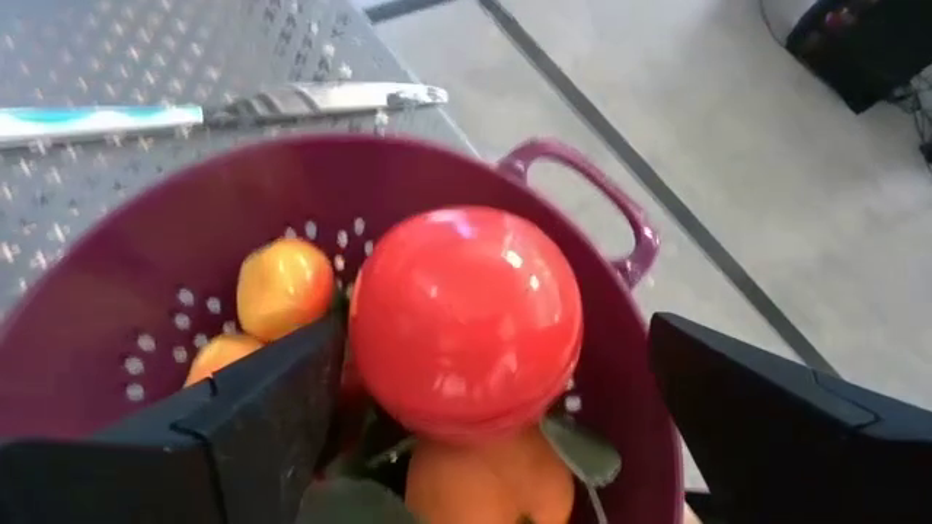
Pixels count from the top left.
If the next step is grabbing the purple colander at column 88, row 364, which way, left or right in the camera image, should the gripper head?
left
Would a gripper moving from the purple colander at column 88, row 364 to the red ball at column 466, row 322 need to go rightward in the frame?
yes
